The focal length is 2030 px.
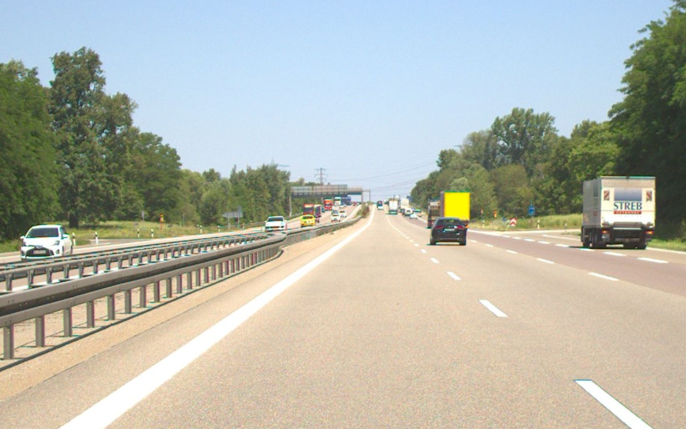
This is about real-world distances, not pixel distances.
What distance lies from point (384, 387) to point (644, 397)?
235cm

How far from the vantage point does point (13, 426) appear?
14568mm

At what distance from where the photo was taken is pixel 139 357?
844 inches

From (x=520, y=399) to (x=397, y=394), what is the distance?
107 centimetres

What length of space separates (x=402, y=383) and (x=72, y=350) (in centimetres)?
567

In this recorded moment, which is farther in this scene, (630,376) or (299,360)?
(299,360)

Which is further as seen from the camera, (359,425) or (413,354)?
(413,354)

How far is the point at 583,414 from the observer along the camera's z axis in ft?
50.9

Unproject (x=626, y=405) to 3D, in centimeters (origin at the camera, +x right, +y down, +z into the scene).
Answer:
(228, 152, 1625)

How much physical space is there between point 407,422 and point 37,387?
4.21 m

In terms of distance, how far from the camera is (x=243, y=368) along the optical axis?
1969cm

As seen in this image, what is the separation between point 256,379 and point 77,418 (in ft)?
12.4

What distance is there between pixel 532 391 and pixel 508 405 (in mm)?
1469

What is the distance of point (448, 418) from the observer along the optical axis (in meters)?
15.1

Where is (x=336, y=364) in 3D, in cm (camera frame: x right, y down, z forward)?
(-7, 151, 2047)

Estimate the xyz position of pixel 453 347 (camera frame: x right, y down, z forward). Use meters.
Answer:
(1.26, 1.50, 23.08)

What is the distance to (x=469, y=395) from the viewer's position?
16958 millimetres

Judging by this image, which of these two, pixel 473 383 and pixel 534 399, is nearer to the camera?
pixel 534 399

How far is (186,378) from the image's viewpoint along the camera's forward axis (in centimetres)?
1861

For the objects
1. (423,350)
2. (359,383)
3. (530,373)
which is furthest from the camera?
(423,350)

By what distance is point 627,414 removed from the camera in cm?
1545

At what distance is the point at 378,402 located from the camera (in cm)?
1640

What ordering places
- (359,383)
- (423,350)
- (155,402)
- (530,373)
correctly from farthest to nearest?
(423,350) > (530,373) > (359,383) > (155,402)
